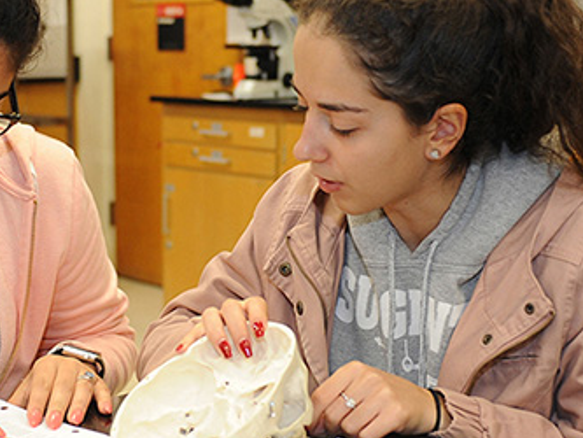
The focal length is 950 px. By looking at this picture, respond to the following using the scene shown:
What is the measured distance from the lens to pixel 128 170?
476 centimetres

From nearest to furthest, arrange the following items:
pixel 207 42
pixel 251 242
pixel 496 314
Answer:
1. pixel 496 314
2. pixel 251 242
3. pixel 207 42

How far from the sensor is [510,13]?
3.79 ft

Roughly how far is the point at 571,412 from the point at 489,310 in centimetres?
14

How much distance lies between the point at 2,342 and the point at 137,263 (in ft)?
11.6

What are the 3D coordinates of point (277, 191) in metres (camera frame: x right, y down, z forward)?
(-0.02, -0.04, 1.37)

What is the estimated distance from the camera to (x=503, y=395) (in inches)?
44.6

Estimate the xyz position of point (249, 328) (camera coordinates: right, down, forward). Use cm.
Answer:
(-4, 12, 100)

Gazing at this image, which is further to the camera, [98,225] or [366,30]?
[98,225]

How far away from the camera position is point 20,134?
1.40 metres

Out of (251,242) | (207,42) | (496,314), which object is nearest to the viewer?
(496,314)

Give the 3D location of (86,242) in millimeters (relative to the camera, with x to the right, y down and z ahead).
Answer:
(-308, 36, 1410)

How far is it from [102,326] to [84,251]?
117 mm

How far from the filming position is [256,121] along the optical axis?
3497 mm

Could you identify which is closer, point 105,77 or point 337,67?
point 337,67

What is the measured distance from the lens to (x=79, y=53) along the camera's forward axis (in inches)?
188

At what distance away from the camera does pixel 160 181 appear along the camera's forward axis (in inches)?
182

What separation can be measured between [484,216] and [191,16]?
337 cm

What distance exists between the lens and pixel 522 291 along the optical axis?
1120 millimetres

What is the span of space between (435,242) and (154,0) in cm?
352

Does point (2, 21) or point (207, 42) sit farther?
point (207, 42)

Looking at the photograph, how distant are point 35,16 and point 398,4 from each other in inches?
18.1

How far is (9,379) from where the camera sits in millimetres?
1338
